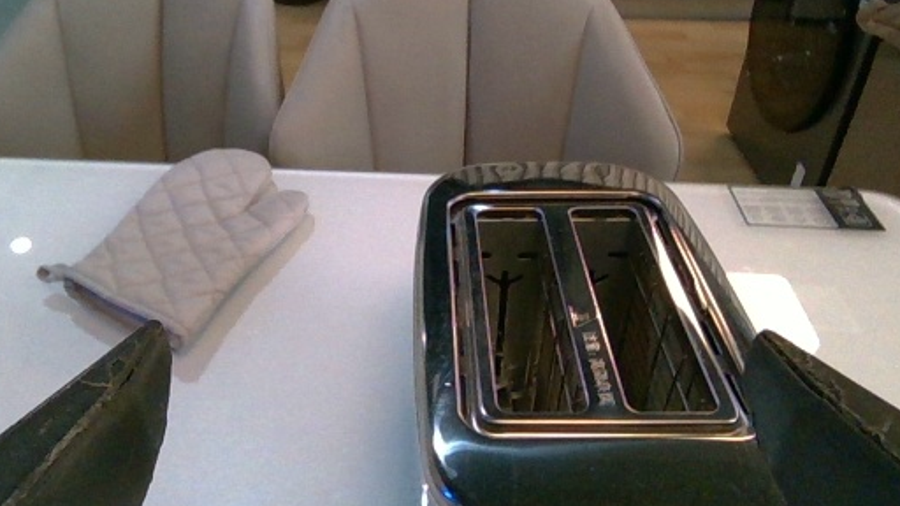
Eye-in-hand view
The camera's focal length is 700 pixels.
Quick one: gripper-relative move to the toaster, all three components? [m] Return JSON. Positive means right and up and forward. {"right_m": 0.065, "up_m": -0.149, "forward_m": 0.095}
